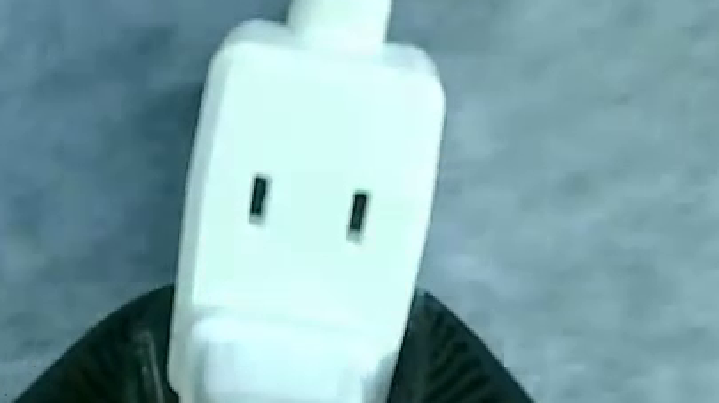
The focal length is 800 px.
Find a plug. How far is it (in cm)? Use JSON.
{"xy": [316, 150], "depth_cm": 9.4}
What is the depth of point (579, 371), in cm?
12.8
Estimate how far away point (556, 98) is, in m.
0.113
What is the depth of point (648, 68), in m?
0.112
